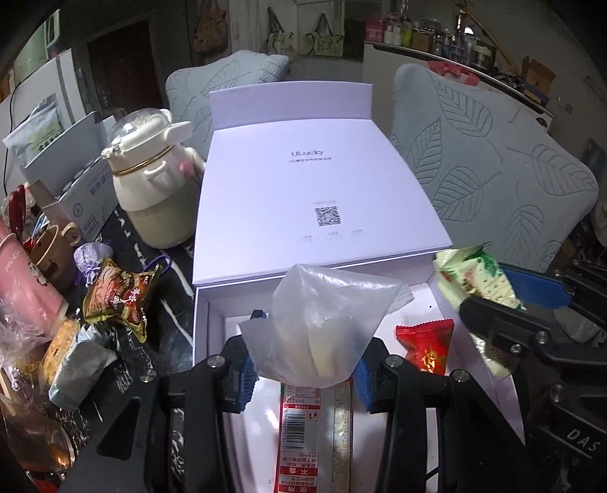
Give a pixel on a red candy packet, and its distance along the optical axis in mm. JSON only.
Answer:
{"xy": [427, 341], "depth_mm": 157}

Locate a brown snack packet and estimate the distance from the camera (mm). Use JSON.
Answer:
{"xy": [121, 296], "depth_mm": 177}

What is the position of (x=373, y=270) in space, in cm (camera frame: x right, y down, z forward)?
(5.8, 1.2, 18.4)

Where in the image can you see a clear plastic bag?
(319, 326)

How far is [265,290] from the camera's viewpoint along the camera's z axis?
178 millimetres

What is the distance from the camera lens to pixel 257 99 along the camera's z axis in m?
0.249

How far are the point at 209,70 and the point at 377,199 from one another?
50.6cm

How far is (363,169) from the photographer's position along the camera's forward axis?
0.735 ft

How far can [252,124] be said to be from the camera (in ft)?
0.881

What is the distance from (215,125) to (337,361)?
0.307m

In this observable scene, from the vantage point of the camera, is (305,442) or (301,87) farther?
(301,87)

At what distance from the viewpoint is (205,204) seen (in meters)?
0.196

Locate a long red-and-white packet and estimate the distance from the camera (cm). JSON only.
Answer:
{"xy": [304, 425], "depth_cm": 13.8}

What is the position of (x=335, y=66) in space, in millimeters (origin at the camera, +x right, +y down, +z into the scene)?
(273, -1568, 1429)

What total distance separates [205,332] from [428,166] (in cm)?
41.5

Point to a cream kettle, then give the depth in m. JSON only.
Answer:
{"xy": [151, 190], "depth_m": 0.187}

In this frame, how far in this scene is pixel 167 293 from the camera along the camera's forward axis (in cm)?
22.3

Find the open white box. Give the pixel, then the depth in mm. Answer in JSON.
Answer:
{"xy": [200, 315], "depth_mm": 154}

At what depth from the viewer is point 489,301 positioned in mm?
82

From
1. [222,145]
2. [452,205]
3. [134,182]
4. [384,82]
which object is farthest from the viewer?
[384,82]

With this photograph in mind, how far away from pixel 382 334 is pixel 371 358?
0.123m

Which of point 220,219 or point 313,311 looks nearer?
point 313,311

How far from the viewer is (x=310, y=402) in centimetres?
15.0
